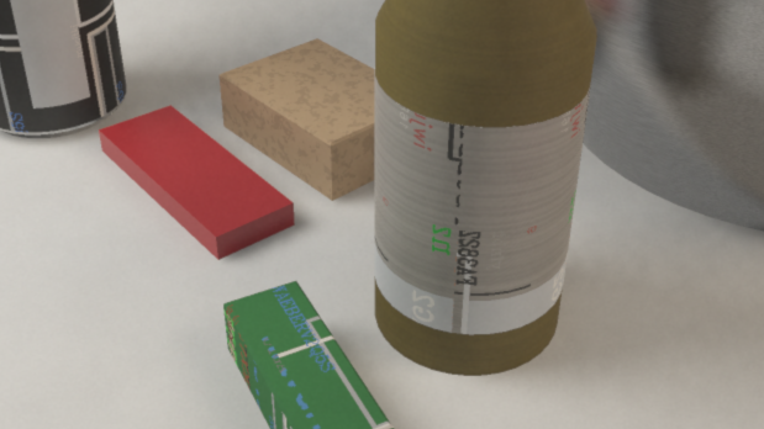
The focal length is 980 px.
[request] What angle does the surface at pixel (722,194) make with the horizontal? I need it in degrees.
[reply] 62
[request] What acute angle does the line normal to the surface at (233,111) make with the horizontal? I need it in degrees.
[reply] 0
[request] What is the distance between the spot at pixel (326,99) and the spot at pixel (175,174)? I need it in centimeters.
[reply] 5.6
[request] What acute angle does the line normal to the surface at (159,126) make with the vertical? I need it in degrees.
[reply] 0
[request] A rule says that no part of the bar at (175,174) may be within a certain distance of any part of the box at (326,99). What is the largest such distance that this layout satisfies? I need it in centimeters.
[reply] 1.3
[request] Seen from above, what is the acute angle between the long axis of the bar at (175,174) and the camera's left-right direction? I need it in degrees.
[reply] 51
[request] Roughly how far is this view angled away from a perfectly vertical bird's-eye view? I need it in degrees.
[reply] 53
